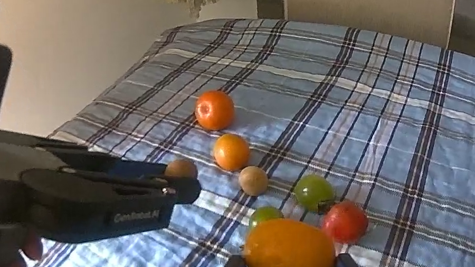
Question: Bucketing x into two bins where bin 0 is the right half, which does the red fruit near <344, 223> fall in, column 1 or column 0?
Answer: Column 0.

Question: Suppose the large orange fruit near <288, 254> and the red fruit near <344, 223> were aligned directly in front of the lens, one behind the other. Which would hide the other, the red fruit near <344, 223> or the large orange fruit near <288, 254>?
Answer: The large orange fruit.

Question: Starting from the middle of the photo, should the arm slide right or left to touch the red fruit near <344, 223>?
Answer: Right.

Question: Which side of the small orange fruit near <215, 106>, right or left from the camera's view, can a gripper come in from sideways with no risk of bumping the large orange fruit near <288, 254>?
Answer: Left.

